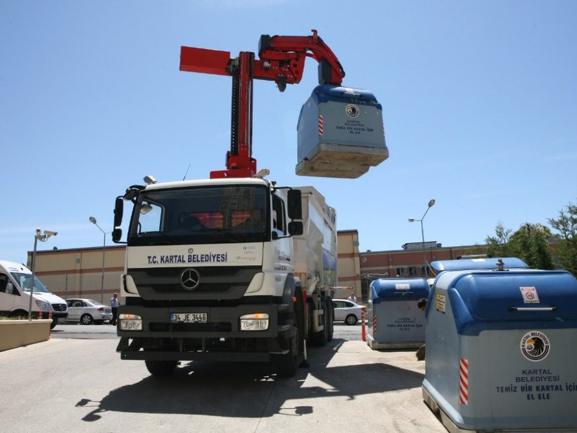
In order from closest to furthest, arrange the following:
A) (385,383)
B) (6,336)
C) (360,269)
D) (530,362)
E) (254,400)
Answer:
(530,362) → (254,400) → (385,383) → (6,336) → (360,269)

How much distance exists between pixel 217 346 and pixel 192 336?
1.46 ft

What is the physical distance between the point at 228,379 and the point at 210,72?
6347 millimetres

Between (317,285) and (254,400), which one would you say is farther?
(317,285)

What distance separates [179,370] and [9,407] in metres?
3.07

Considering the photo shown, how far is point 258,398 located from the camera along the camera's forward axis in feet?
20.6

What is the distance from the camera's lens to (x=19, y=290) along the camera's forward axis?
1636 cm

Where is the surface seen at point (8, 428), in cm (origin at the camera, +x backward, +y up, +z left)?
(-503, -226, 299)

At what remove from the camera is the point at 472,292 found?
4.41 meters

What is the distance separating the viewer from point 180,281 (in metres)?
6.34

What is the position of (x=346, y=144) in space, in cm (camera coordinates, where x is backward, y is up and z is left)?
(-872, 135, -108)

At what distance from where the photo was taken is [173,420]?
530 cm

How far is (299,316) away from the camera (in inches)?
319

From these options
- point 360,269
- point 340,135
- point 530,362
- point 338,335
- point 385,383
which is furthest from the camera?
point 360,269

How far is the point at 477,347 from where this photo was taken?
13.9ft

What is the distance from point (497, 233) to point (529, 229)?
2.52 m

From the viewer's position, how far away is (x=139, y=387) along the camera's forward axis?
697 centimetres

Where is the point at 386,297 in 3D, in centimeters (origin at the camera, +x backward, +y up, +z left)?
(-1123, -196, -238)

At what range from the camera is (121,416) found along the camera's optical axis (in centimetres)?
546

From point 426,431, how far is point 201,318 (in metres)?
3.09

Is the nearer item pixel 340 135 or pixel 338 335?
pixel 340 135

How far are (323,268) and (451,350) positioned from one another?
814 cm

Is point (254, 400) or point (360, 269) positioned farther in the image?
point (360, 269)
